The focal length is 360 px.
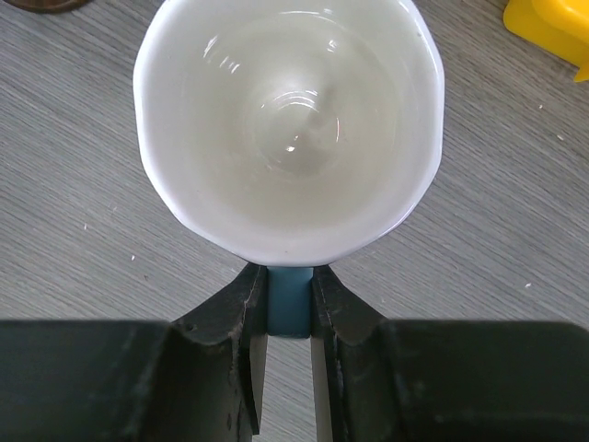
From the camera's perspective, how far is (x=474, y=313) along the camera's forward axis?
0.229 m

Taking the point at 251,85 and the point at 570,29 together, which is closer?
the point at 251,85

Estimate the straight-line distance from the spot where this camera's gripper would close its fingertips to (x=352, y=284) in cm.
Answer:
8.9

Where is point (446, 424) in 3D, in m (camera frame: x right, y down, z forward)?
(0.013, 0.017, 0.030)

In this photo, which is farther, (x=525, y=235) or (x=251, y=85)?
(x=525, y=235)

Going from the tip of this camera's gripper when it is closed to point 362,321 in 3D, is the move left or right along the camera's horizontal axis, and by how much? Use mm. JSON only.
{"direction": "right", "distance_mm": 18}

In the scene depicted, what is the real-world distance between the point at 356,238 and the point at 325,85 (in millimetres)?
48

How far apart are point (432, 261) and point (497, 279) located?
0.043 metres

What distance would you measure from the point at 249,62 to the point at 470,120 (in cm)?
15.2

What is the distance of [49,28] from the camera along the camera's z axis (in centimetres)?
20.0

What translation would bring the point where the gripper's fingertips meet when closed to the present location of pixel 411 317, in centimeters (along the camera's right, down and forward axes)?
(7.7, 4.4, 8.1)

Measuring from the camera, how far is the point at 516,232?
0.218 m

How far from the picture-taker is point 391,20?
0.294 feet

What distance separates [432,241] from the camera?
220mm

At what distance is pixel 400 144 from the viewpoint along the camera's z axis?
97mm

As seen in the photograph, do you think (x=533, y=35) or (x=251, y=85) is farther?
(x=533, y=35)

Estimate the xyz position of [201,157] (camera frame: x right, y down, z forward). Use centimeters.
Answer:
(-2.7, -1.8, 10.3)

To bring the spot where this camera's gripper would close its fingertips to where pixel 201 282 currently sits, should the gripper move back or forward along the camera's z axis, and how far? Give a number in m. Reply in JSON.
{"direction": "forward", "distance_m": 0.079}

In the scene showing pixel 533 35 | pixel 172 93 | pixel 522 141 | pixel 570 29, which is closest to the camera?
pixel 172 93

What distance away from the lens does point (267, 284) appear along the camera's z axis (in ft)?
0.384

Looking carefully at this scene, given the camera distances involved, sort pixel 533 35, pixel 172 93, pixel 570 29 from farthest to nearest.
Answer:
pixel 533 35
pixel 570 29
pixel 172 93

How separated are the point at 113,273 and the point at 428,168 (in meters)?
0.207

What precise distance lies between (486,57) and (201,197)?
0.610 feet

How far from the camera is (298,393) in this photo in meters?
0.243

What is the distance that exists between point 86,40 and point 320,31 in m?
0.168

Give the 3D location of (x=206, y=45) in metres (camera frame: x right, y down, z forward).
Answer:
(-0.024, -0.048, 0.098)

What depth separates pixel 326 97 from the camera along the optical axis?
0.110 m
